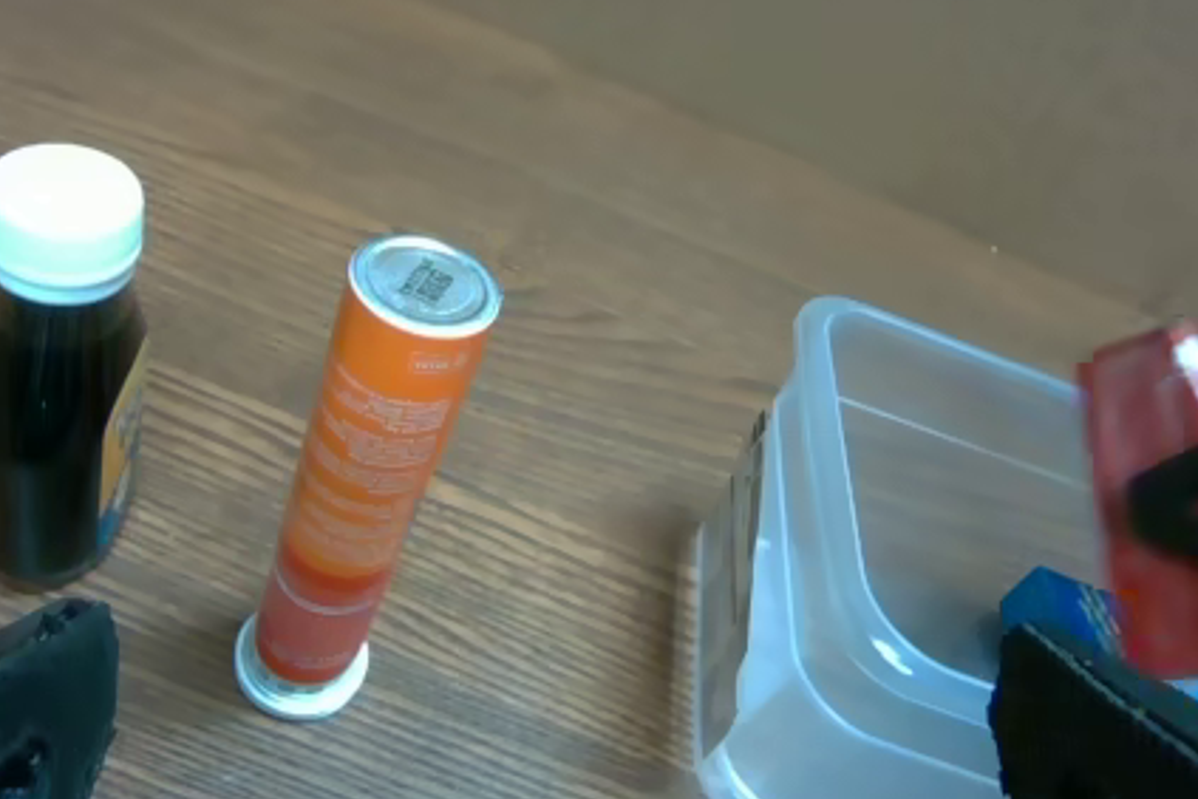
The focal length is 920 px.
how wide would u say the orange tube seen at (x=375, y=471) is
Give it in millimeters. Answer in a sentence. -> The orange tube seen at (x=375, y=471) is approximately 26 mm in width.
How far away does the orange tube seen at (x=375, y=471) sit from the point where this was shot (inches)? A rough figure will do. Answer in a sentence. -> Relative to the camera, the orange tube seen at (x=375, y=471) sits at a depth of 7 in.
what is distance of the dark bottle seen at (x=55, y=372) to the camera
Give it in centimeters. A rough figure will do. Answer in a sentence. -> From where the picture was taken, the dark bottle seen at (x=55, y=372) is about 19 cm away.
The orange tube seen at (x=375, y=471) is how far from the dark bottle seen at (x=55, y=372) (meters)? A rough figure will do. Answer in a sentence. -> In the real scene, the dark bottle seen at (x=55, y=372) and the orange tube seen at (x=375, y=471) are separated by 0.07 m, point to point.
